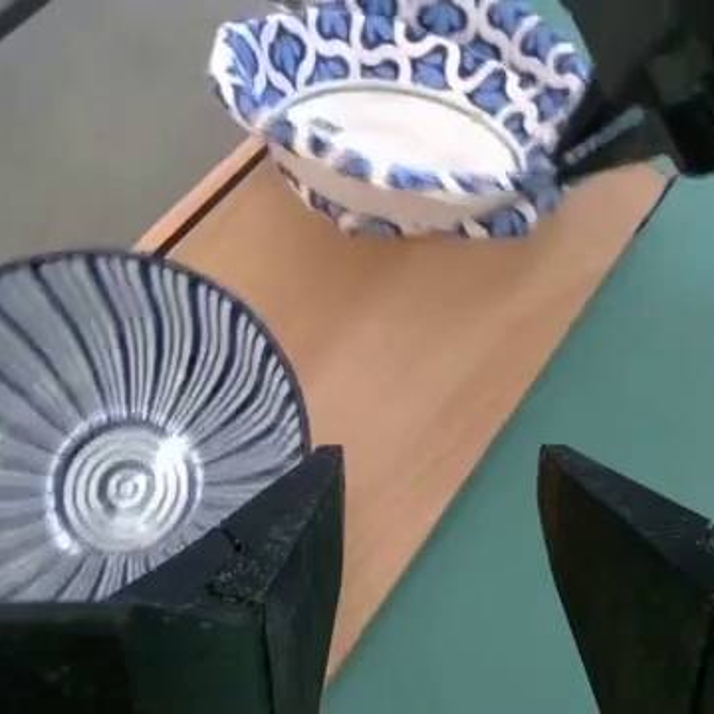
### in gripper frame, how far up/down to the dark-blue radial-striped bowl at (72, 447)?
Down by 0.041 meters.

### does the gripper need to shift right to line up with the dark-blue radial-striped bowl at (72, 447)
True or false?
False.

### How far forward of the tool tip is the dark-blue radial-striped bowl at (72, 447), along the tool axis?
0.089 meters.

